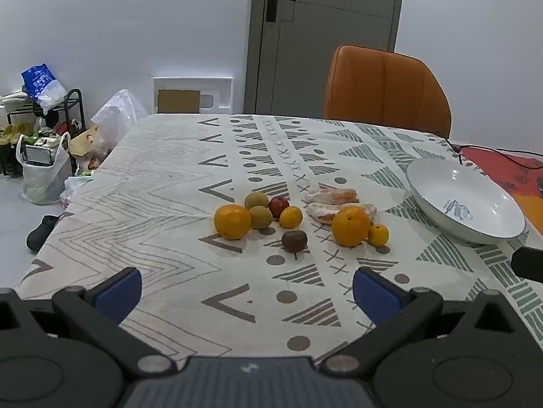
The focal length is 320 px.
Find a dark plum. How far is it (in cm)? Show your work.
Location: (294, 241)
Opposite edges: (281, 243), (307, 242)
Size in pixels = √((307 - 281)² + (243 - 242)²) = 26 px
Actual size ≈ 2.6 cm
Depth = focal length × actual size / size in pixels = 320 × 2.6 / 26 = 32.0 cm
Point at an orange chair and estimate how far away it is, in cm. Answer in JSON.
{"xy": [386, 91], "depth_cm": 91.2}
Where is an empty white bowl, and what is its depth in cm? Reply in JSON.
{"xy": [468, 203], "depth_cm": 41.8}
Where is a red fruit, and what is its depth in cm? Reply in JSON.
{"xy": [278, 204], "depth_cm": 36.4}
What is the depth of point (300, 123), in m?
0.631
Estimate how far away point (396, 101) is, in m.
0.918
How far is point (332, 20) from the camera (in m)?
1.584
